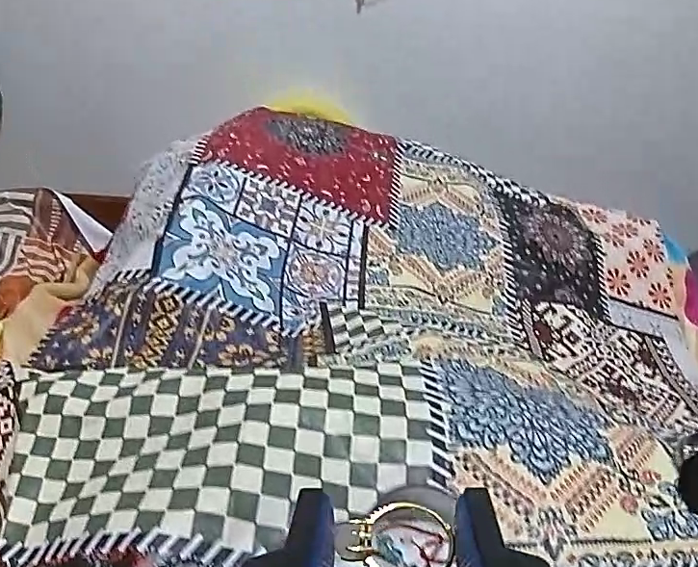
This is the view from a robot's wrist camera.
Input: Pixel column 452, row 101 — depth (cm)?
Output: 142 cm
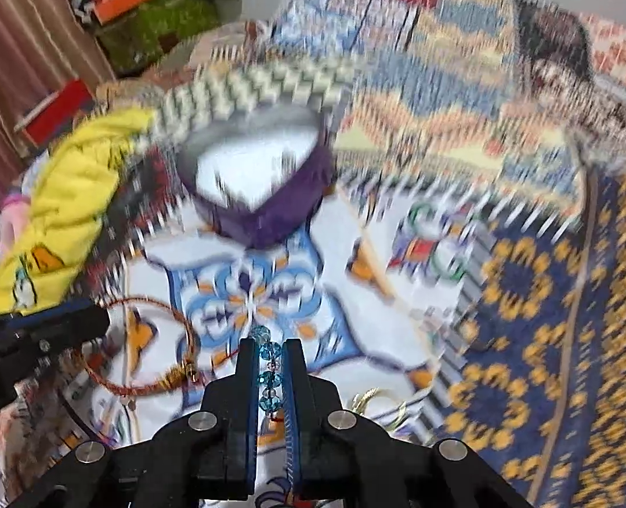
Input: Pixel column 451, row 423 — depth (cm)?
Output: 14 cm
